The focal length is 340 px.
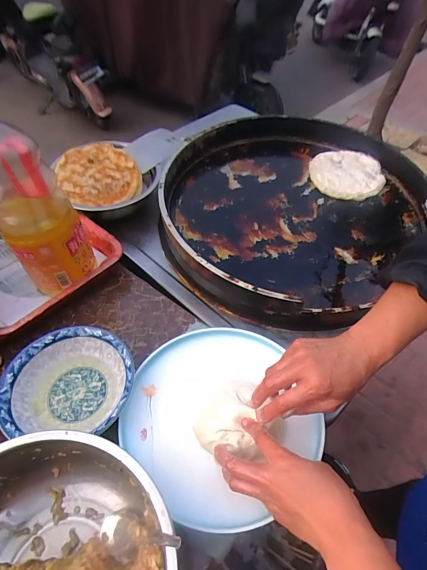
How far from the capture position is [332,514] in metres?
0.284

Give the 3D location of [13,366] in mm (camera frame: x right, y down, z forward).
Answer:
(-275, 112, 458)

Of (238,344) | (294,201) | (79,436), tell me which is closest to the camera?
(79,436)

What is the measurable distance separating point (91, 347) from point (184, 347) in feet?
0.450

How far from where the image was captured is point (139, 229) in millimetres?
746

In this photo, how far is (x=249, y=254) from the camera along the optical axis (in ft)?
2.149

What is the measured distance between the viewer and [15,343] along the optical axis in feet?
1.759

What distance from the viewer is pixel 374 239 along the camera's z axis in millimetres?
693

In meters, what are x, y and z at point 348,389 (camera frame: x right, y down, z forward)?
(0.143, 0.111, 0.355)

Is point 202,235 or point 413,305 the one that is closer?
point 413,305

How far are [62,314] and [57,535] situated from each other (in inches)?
12.89

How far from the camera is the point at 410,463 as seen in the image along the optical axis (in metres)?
1.079

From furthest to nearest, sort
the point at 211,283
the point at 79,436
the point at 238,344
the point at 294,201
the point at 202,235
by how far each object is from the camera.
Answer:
the point at 294,201 > the point at 202,235 > the point at 211,283 > the point at 238,344 > the point at 79,436

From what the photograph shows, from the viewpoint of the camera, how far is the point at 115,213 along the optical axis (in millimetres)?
721

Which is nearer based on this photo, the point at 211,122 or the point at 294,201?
the point at 294,201

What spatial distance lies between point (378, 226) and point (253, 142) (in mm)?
378

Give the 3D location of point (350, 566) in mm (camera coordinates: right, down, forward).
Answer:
(108, 221, 251)

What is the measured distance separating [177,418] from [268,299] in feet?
0.737

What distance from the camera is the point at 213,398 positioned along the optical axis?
471 millimetres

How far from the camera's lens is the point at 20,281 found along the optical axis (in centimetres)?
61.9

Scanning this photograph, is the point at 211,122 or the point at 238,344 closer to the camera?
the point at 238,344

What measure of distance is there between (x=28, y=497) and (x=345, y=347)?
408 millimetres

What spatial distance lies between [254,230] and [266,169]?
205 mm
